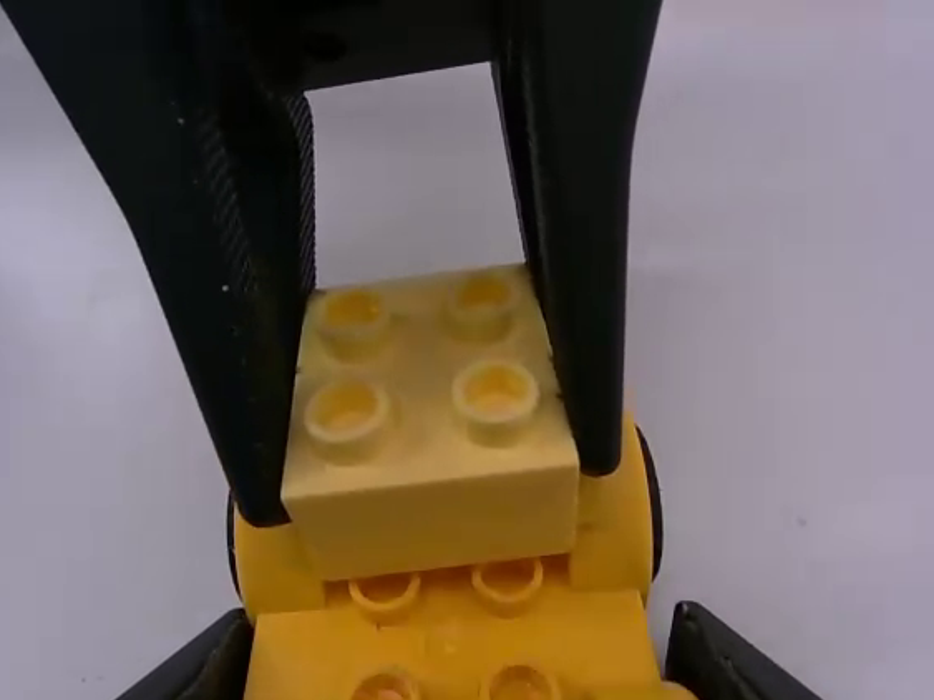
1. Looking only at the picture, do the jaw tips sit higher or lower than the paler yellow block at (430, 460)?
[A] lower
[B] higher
A
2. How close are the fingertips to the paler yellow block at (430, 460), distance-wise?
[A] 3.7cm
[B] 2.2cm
A
